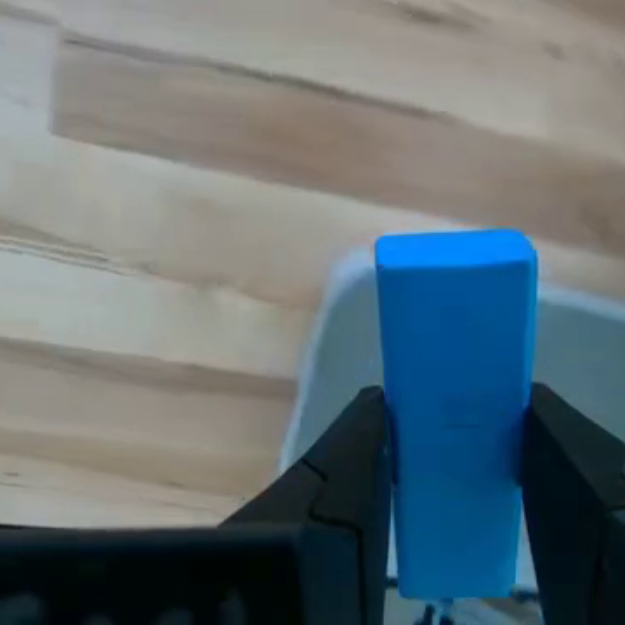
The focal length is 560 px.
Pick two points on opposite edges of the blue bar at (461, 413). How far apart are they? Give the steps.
Physical size ≈ 2.2 cm
Edges: (392, 416), (523, 412)
Size in the image = √((523 - 392)² + (416 - 412)²) = 131 px
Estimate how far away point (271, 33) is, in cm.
22.6
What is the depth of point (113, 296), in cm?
24.5
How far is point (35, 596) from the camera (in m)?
0.04
